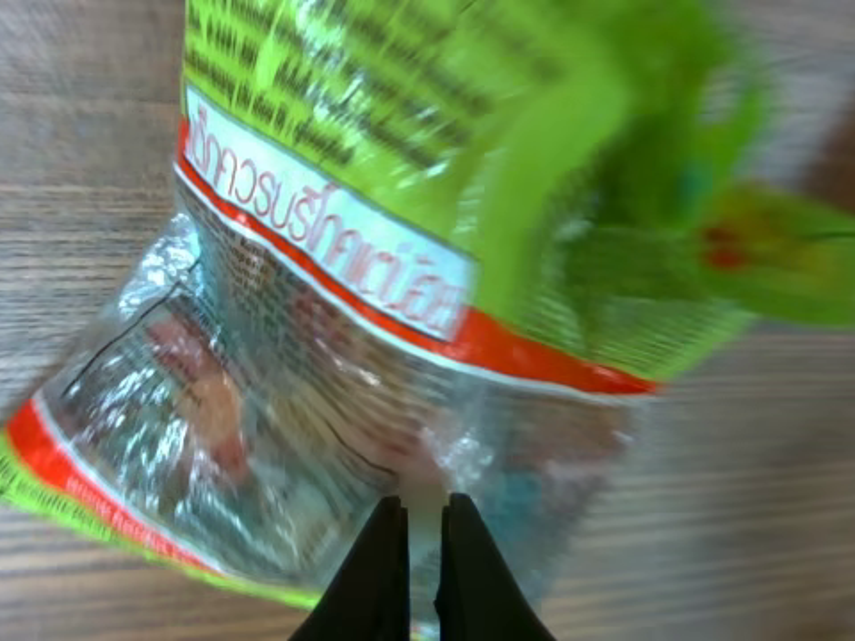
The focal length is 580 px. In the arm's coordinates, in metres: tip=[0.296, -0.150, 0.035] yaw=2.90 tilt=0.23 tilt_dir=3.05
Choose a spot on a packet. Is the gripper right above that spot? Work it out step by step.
Packet: pixel (298, 389)
Where the gripper would land: (392, 425)
Error right in the image ≈ -0.018 m
Error up in the image ≈ 0.008 m
Image right, in the arm's axes = (cos(yaw), sin(yaw)) = (cos(2.90), sin(2.90)) = (-0.971, 0.239)
Image up, in the arm's axes = (-sin(yaw), cos(yaw)) = (-0.239, -0.971)
Move = error right × image right + error up × image up = -0.018 × (-0.971, 0.239) + 0.008 × (-0.239, -0.971) = (0.016, -0.012) m
Goal = tip + move = (0.296, -0.150) + (0.016, -0.012) = (0.312, -0.162) m
Distance to move = √(0.016² + (-0.012)²) = 0.02000 m
Lined up (within 0.02 m)? 0.02000 ≥ 0.02, so no
